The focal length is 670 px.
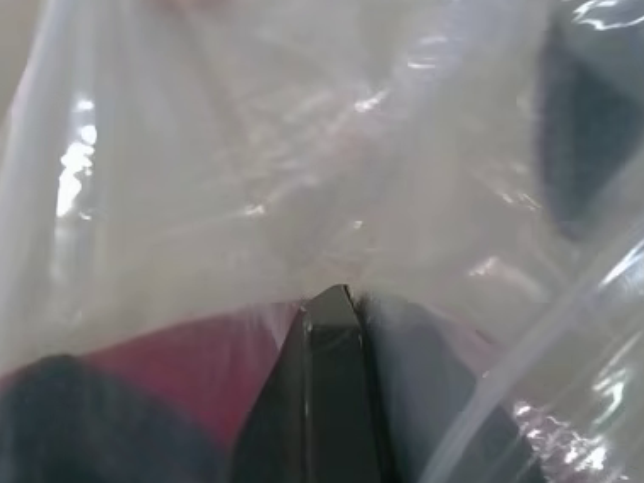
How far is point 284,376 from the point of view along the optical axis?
7.4 centimetres

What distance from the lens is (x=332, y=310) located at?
85mm

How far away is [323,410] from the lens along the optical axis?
67 mm

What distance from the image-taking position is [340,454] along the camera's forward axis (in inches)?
2.47
